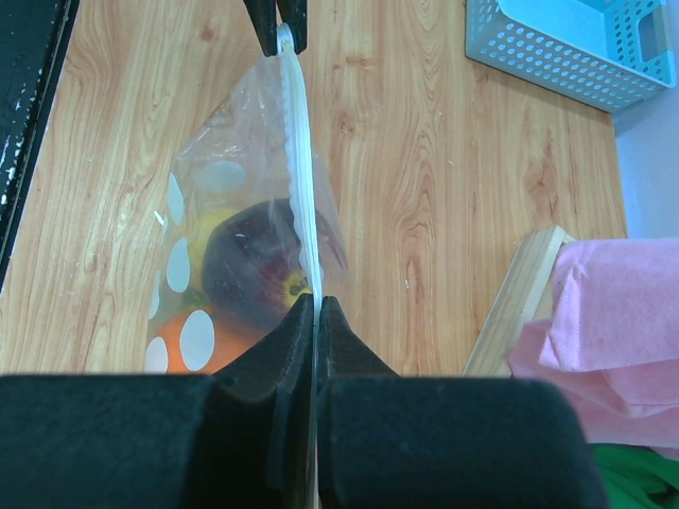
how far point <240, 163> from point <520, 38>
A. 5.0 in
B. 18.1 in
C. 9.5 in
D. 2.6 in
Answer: B
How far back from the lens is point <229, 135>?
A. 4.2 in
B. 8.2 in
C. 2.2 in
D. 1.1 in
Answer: B
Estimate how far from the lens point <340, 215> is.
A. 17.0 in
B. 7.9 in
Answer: A
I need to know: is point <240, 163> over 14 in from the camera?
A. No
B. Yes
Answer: A
